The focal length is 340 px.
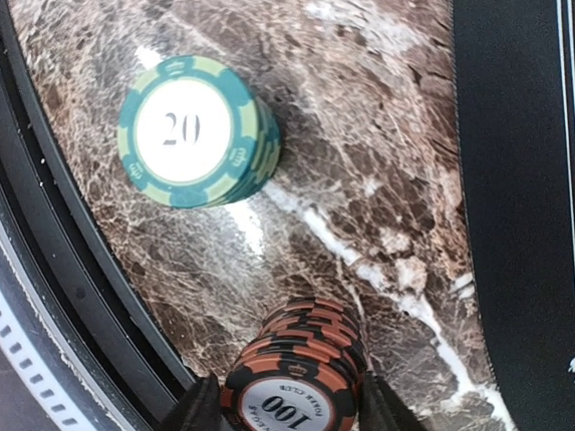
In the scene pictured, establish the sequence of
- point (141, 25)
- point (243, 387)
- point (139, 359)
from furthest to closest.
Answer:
point (139, 359) → point (141, 25) → point (243, 387)

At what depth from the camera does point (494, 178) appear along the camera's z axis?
100 millimetres

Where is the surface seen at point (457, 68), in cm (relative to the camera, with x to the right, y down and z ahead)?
(5.5, -4.8, 9.5)

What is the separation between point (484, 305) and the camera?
0.109 metres

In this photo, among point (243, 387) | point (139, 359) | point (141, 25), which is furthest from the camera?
point (139, 359)

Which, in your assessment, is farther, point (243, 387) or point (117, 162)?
point (117, 162)

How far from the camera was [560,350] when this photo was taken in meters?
0.107

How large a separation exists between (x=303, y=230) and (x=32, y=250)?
0.131 m

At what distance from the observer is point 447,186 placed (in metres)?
0.105

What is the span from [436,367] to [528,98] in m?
0.105

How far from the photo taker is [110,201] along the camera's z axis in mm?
122

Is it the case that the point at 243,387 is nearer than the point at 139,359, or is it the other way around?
the point at 243,387

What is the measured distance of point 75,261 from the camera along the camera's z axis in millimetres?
129

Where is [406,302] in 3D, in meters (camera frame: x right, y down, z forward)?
(0.042, 0.031, 0.114)

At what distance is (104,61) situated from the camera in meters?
0.111

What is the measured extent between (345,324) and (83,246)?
0.110 metres

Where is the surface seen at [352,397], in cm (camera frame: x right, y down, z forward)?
(1.8, 4.9, 8.3)

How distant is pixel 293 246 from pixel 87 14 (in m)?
0.126

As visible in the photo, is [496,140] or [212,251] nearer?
[496,140]

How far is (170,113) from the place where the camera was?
0.081 metres

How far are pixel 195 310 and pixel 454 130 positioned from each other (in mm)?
113

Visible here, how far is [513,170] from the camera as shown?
99 mm
